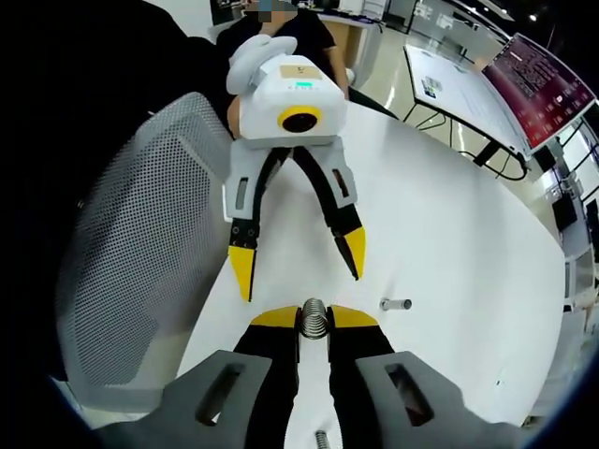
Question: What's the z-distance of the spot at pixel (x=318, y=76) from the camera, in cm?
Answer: roughly 9.7 cm

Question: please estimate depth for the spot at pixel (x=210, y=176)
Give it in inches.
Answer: roughly 8.9 in

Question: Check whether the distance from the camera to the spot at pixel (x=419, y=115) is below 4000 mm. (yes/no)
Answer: yes

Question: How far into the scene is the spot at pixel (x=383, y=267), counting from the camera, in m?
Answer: roughly 0.245 m

